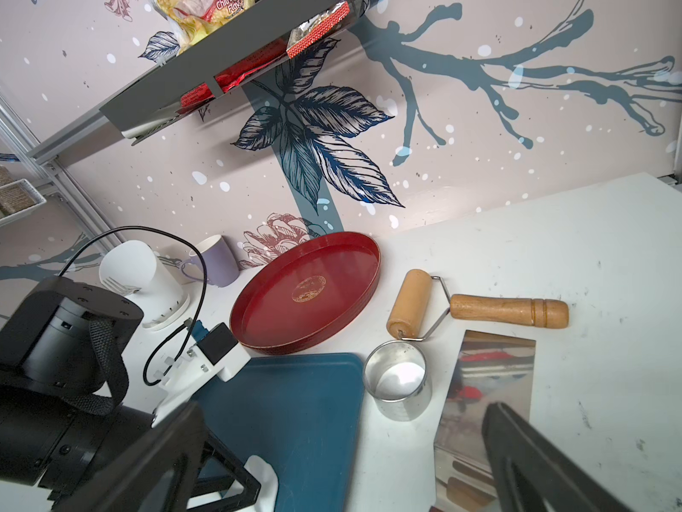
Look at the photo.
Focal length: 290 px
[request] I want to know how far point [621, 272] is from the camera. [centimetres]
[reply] Looking through the camera, point [621, 272] is about 32.8 cm away.
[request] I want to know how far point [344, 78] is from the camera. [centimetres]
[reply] Looking through the camera, point [344, 78] is about 50.3 cm away.
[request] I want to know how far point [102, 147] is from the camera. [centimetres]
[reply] Looking through the camera, point [102, 147] is about 66.2 cm away.
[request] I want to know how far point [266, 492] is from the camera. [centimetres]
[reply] Looking through the camera, point [266, 492] is about 27.9 cm away.
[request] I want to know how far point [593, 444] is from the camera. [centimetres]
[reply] Looking through the camera, point [593, 444] is about 22.3 cm away.
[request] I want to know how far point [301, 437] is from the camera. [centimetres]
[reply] Looking through the camera, point [301, 437] is about 31.4 cm away.
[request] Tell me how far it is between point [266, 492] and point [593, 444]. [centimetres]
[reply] The vector from point [266, 492] to point [593, 444] has a length of 28.5 cm.
